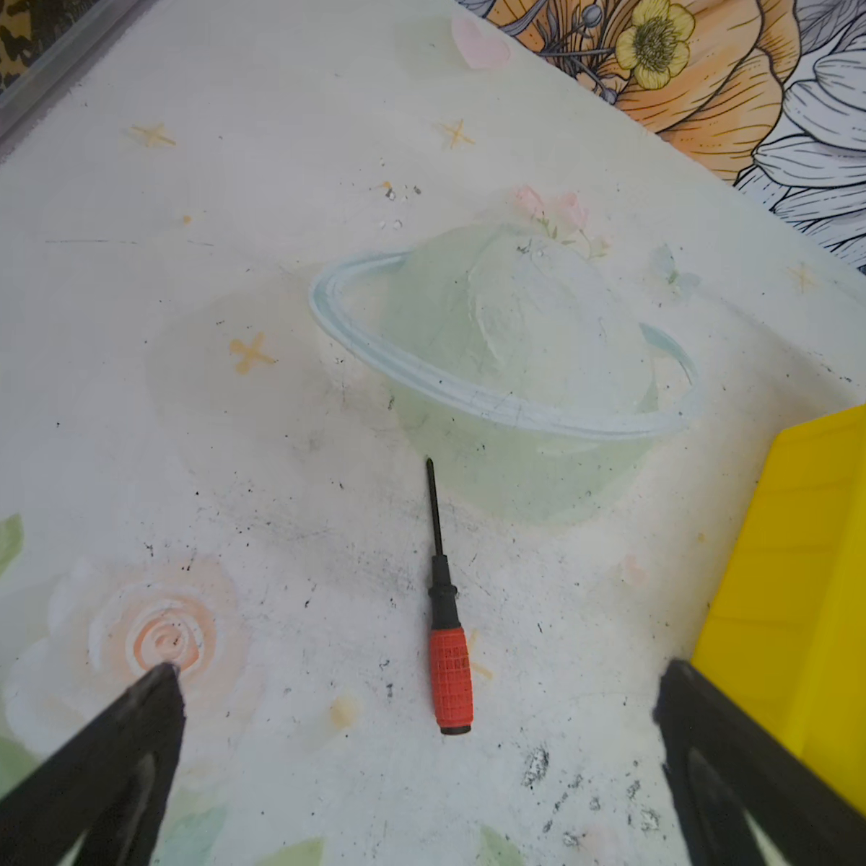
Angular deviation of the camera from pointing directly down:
25 deg
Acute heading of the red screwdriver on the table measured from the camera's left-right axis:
85 deg
